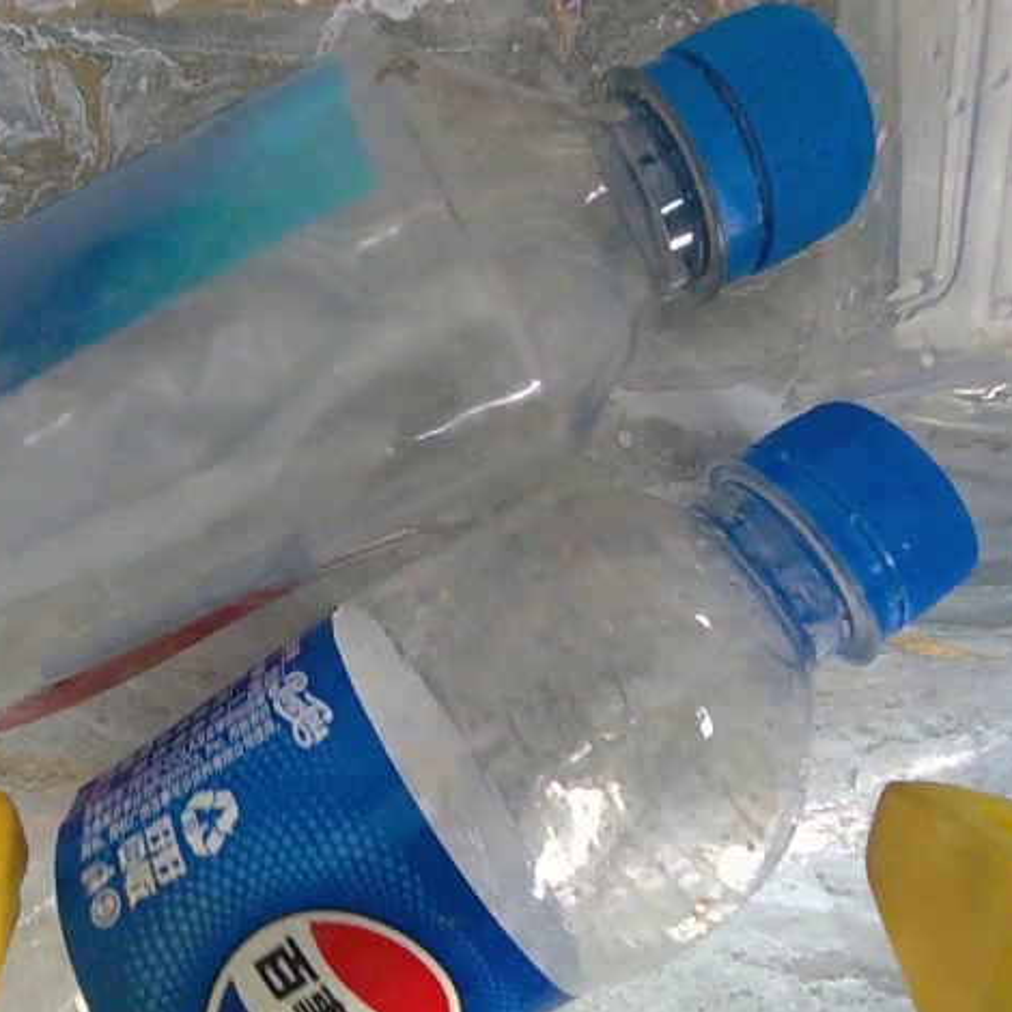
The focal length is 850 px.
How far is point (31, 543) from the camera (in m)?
0.09
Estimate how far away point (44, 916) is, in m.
0.15
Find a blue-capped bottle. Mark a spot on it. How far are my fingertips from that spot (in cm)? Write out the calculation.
Where the fingertips would meet: at (442, 835), depth: about 9.3 cm
Blue-capped bottle: at (455, 817), depth: about 8.4 cm
Forward = object depth - fingertip depth = 8.4 - 9.3 = -0.9 cm
Right of the fingertips: about 0.1 cm
Down from the fingertips: about -0.5 cm
Straight-line distance = sqrt(forward^2 + right^2 + down^2) = sqrt((-0.9)^2 + 0.1^2 + (-0.5)^2) = 1.0 cm
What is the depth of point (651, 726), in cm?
9.1
